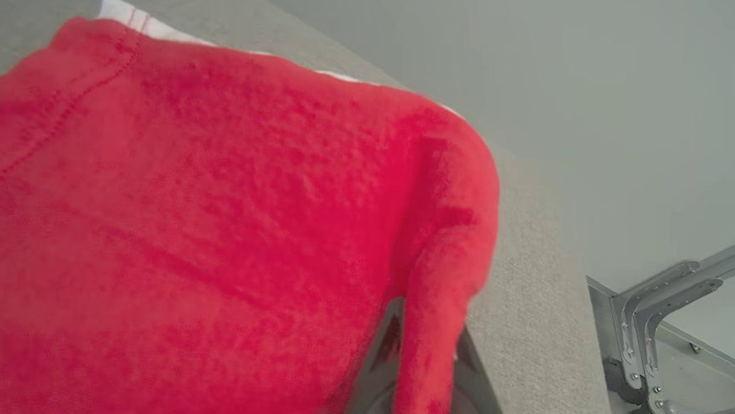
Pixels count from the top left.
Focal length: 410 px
how far is it the spot at pixel (94, 342) to the spot at pixel (616, 347)
(Unit: centimetres)
approx 90.4 cm
What's the z-distance of the spot at pixel (694, 200) from the camera, in centimetres?
Looks like 62.3 cm.
distance from camera to the spot at pixel (303, 146), in centimetres?
Close to 13.2 cm.
Checking: how far is the spot at pixel (616, 347) from my camera right now, in centimetres?
75.4 cm, roughly.
From the camera, how far is the spot at pixel (229, 225), in centimetres?
That's 12.2 cm.
Is the spot at pixel (94, 342) more than 20 cm from where the picture was taken? (Y/N)
N
Which of the two, the spot at pixel (640, 219) or the spot at pixel (48, 142), is further from the camera?
The spot at pixel (640, 219) lies farther out.
Tell me how far it is between the spot at pixel (640, 219) and the spot at pixel (48, 142). (Unit: centimetres)
Estimated: 78.7 cm.
